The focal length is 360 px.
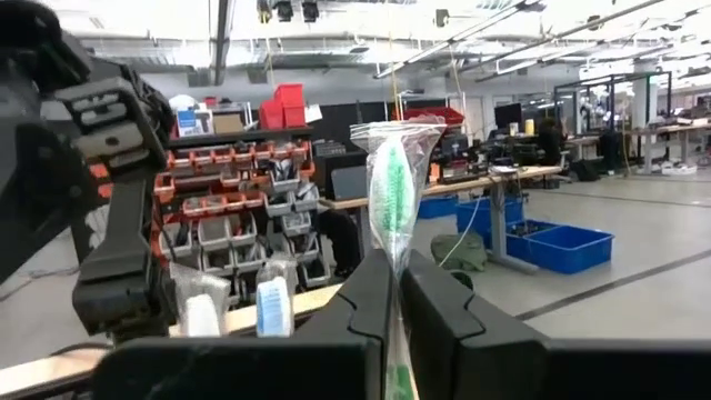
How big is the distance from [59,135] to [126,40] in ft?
15.64

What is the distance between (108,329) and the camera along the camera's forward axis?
380 millimetres

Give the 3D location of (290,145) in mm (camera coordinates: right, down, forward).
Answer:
(-381, -322, 2044)

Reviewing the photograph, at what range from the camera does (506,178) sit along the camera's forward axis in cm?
249.7

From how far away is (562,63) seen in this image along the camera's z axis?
5.06 meters

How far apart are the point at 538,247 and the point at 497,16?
322.8 centimetres

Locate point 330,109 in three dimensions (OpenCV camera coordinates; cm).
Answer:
(-36.0, -124.1, 482.7)

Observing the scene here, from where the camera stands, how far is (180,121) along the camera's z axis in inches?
74.72

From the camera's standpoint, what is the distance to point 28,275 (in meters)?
3.73

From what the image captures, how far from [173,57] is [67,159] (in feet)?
15.68

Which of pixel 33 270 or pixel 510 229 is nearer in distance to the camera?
pixel 510 229

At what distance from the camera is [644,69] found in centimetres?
498.0

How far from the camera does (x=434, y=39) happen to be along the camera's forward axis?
477.2 cm

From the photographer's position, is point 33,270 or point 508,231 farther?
point 33,270

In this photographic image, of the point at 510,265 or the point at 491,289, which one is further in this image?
the point at 510,265

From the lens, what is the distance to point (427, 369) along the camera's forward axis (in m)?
0.07

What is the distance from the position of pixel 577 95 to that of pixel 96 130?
5944mm
